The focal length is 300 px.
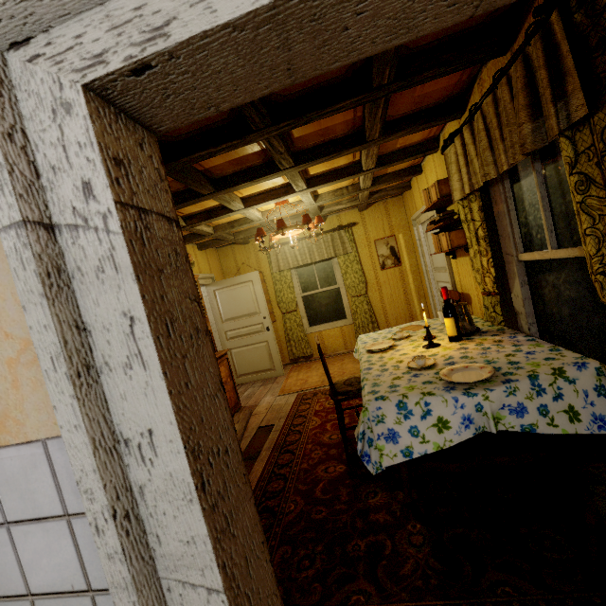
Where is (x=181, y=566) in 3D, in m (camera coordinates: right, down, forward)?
(-0.26, 0.56, 0.64)

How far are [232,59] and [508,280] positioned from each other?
2782 mm

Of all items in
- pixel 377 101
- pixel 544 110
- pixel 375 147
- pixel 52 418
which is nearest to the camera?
pixel 52 418

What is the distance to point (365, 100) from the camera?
2.13 m

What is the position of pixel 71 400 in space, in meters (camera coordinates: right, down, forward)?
(-0.44, 0.19, 0.58)

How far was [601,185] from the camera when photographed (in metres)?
1.36

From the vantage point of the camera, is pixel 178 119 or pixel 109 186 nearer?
pixel 109 186

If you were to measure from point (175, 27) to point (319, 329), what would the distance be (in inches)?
242

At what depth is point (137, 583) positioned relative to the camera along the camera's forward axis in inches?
24.0

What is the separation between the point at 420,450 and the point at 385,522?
2.31 feet

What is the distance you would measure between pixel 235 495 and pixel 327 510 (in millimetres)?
1830

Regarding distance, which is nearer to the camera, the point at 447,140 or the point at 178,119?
the point at 178,119

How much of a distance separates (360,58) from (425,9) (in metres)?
0.14

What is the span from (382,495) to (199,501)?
2063 mm

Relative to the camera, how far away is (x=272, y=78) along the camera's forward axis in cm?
68

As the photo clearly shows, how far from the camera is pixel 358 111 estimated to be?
8.18 feet

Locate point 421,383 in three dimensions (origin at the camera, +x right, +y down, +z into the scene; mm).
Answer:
(747, 503, 1904)

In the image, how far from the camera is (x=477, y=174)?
7.63 ft

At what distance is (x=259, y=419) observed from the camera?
4160 mm

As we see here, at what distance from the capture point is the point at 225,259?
6762mm

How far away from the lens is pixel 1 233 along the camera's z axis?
1.86 ft

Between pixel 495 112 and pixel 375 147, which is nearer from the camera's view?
pixel 495 112

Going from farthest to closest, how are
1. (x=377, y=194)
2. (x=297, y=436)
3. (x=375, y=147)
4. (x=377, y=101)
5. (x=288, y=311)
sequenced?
(x=288, y=311) → (x=377, y=194) → (x=297, y=436) → (x=375, y=147) → (x=377, y=101)
